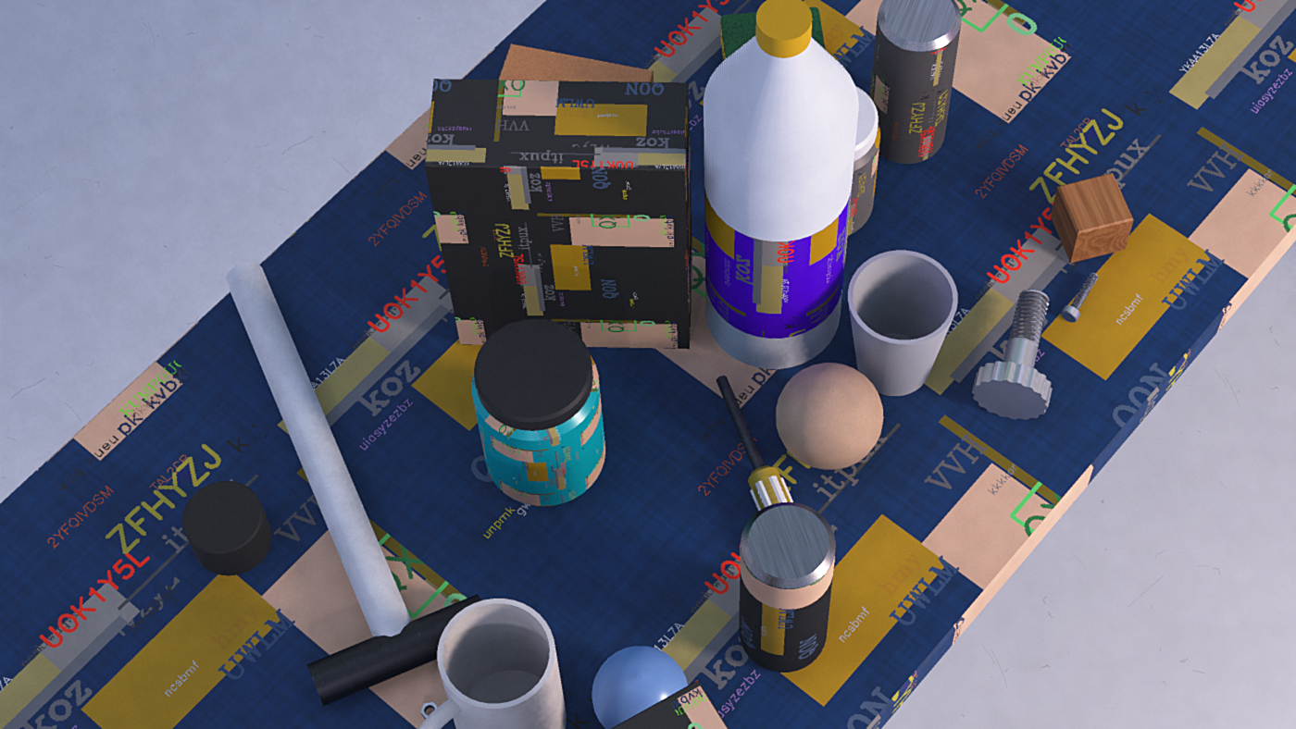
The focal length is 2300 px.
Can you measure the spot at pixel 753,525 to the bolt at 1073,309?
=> About 0.32 m.
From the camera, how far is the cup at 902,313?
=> About 1.47 m.
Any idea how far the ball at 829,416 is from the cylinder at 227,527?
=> About 0.37 m.
